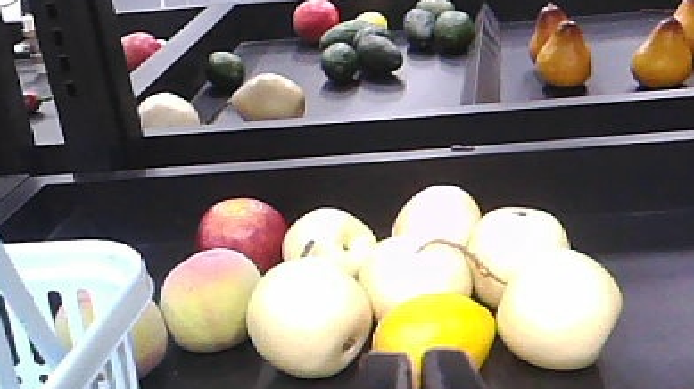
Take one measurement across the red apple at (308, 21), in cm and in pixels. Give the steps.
True size ≈ 8.0 cm
Opposite edges: (297, 34), (329, 1)
Size in the image = sqrt((329 - 297)^2 + (34 - 1)^2) = 46 px
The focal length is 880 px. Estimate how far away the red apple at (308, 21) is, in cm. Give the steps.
Depth = focal length * true size / size in the image = 880 * 8.0 / 46 = 153.0 cm
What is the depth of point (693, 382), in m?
0.580
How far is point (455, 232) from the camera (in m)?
0.698
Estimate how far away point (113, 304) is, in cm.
42.6
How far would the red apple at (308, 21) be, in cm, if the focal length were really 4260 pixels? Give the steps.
Depth = focal length * true size / size in the image = 4260 * 8.0 / 46 = 740.9 cm
